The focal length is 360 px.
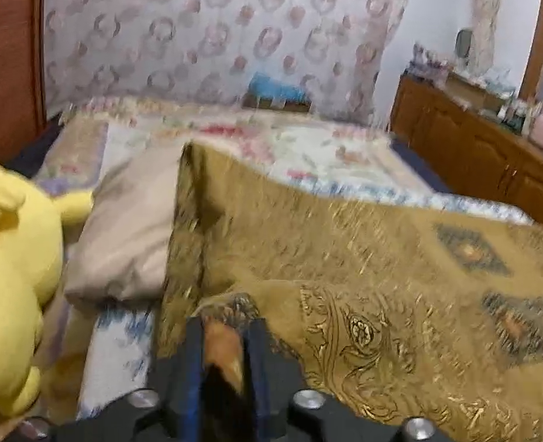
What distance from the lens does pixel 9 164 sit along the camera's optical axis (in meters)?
0.73

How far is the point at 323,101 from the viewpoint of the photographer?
2.20 meters

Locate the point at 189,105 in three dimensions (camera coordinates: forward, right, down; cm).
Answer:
(142.3, -33.2, -48.6)

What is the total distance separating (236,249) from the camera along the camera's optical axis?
25.4 cm

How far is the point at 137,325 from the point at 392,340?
160 mm

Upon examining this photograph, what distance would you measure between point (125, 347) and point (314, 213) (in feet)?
0.74

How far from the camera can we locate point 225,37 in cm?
187.5

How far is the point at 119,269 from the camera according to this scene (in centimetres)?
22.0

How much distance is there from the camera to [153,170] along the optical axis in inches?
12.37

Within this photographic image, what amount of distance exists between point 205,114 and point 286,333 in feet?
4.48

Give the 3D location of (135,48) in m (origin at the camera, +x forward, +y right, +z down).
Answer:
(1.764, -0.739, -0.984)

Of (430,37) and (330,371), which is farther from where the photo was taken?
(430,37)

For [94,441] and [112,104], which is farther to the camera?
[112,104]

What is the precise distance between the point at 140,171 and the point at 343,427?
29.7 centimetres

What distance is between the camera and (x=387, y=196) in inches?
18.30

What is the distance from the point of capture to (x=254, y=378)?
8.6 cm

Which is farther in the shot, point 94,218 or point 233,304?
point 94,218

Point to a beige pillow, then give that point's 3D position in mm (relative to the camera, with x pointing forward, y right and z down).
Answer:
(128,234), at (244, -102, 9)

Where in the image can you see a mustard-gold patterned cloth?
(409, 293)
